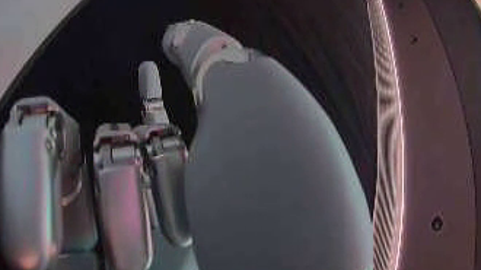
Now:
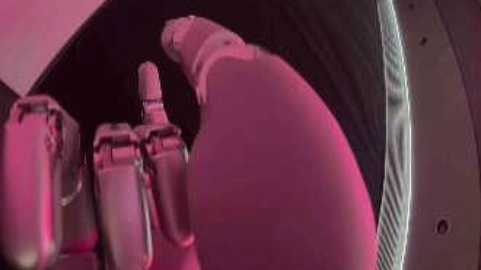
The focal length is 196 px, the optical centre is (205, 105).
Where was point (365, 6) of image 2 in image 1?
[354, 7]
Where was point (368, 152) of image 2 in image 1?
[361, 152]
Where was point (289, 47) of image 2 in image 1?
[278, 49]
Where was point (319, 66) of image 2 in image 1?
[310, 68]
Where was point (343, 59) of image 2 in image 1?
[333, 60]
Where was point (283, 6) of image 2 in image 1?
[272, 8]
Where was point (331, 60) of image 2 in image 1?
[322, 62]
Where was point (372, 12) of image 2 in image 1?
[361, 12]
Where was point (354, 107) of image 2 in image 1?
[346, 108]
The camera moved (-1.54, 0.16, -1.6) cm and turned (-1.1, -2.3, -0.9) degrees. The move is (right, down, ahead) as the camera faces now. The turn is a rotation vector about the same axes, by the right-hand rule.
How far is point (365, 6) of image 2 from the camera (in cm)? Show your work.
Same point in image 1: (354, 7)
Lens distortion: too large to triangulate
Depth ≈ 145.7 cm
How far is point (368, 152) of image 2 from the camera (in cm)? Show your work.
Same point in image 1: (361, 152)
Lens distortion: too large to triangulate
Depth ≈ 110.8 cm
